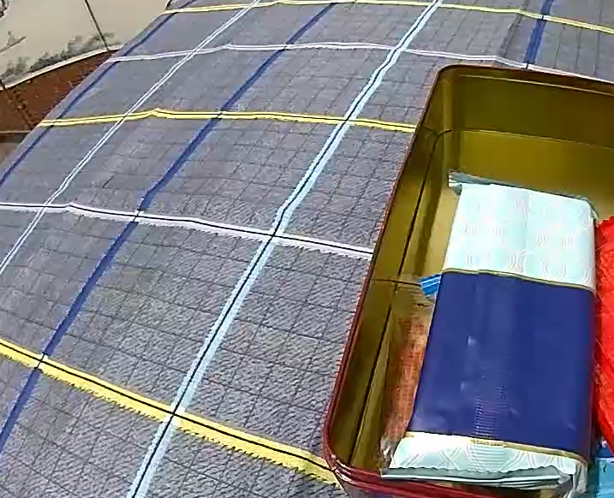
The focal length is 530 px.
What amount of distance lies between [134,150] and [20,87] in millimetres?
1627

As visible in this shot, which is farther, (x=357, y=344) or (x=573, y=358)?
(x=357, y=344)

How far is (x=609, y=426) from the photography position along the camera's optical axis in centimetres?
13.8

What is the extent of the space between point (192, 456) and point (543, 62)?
36.5 cm

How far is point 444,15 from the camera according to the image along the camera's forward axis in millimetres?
446

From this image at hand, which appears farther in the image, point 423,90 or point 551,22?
point 551,22

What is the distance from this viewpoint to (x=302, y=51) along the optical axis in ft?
1.439

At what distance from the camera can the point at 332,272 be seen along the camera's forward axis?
0.262 metres

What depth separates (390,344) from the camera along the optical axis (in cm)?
20.8

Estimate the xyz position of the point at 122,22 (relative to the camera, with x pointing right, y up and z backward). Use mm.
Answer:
(-545, 677, -1373)

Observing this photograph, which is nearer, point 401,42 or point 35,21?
point 401,42

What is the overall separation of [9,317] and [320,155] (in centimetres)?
22.4

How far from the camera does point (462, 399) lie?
0.141 metres

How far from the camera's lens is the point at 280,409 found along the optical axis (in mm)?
217

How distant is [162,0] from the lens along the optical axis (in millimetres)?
1250

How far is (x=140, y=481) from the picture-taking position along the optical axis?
0.210m

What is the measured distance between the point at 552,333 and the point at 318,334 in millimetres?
115

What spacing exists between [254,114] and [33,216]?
7.25 inches

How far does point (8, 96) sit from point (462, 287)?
1.999 meters

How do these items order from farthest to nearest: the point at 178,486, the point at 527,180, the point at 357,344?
the point at 527,180, the point at 178,486, the point at 357,344

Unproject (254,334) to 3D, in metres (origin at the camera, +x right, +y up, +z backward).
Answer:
(-0.025, -0.040, -0.248)

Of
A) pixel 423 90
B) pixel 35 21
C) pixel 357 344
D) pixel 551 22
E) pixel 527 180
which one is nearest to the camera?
pixel 357 344

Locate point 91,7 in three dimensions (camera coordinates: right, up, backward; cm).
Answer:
(-64.7, 74.2, -135.7)
